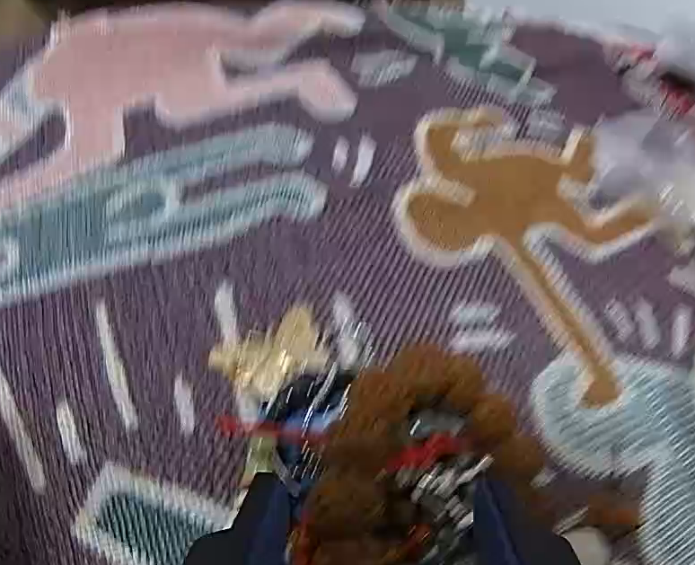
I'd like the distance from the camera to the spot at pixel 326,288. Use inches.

The depth is 8.6 inches.

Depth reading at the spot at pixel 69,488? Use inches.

6.1 inches.

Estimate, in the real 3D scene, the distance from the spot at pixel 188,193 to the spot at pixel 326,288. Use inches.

About 3.2 inches, straight-line.

